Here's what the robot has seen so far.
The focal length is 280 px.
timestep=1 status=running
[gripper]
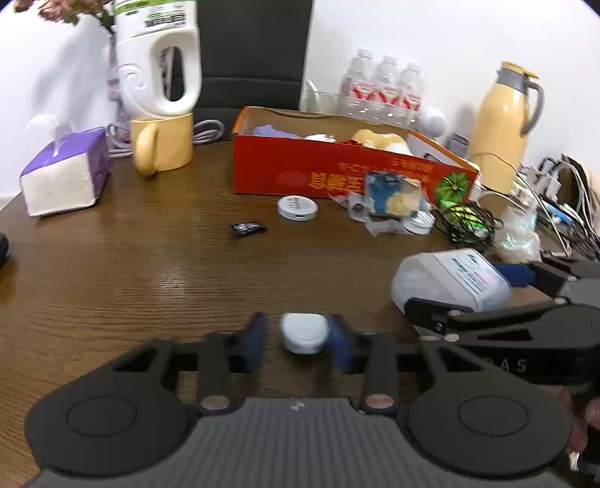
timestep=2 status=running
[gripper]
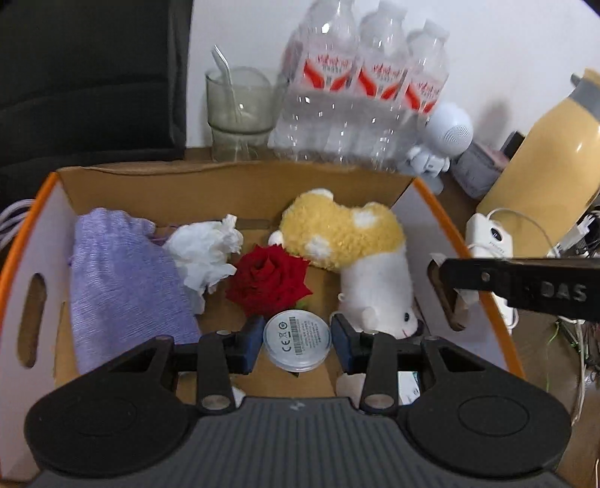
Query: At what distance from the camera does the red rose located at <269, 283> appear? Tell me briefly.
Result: The red rose located at <269, 283> sits about 7.2 in away.
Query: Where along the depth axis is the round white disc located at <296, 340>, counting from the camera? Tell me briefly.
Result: It's 5.1 in away.
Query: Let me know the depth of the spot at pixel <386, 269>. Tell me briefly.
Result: Its depth is about 7.5 in.
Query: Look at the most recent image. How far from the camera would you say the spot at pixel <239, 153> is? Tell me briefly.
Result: Looks like 11.0 in.
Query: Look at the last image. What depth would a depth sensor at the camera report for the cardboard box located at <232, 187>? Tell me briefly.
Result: Looks like 8.3 in.
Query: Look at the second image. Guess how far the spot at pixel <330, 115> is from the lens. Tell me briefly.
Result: Roughly 10.9 in.
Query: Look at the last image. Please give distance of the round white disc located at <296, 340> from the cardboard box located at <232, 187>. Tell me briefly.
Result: approx 5.3 in
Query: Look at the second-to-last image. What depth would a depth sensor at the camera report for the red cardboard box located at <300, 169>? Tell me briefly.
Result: The depth is 11.4 in.
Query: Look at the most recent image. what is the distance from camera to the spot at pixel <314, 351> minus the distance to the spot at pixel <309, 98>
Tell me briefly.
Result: That's about -5.3 in.
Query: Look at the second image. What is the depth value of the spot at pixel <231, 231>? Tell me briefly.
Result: Roughly 8.1 in from the viewpoint.
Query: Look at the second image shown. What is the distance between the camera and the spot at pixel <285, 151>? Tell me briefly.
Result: Estimated at 12.9 in.
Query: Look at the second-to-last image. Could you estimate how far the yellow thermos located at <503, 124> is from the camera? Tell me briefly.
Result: That's 16.9 in.
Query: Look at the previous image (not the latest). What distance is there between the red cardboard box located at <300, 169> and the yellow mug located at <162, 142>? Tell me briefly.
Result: Close to 7.5 in.
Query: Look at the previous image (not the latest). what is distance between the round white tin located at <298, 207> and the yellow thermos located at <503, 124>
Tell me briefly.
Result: Around 20.1 in.
